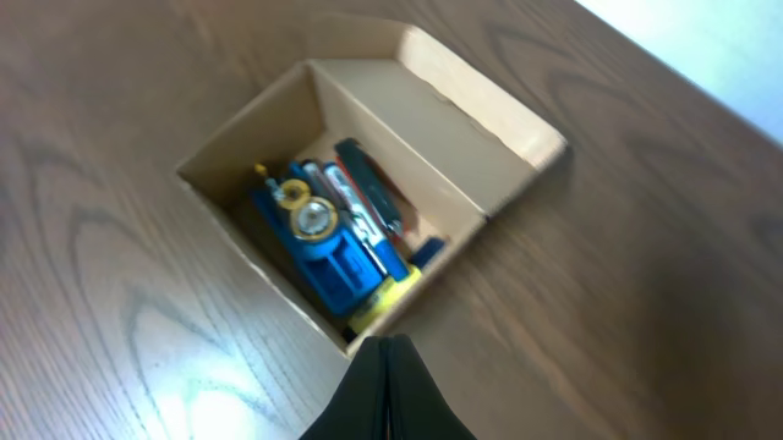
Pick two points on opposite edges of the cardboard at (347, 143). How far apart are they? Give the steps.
Actual size ≈ 19.6 cm
Edges: (281, 78), (458, 252)
Size in the image = sqrt((458 - 281)^2 + (252 - 78)^2) = 248 px
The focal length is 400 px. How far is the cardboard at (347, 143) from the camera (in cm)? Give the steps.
Distance from the camera = focal length * actual size / size in the image = 400 * 19.6 / 248 = 31.6 cm
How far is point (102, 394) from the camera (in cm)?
34.1
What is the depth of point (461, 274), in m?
0.37
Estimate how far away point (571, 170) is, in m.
0.40
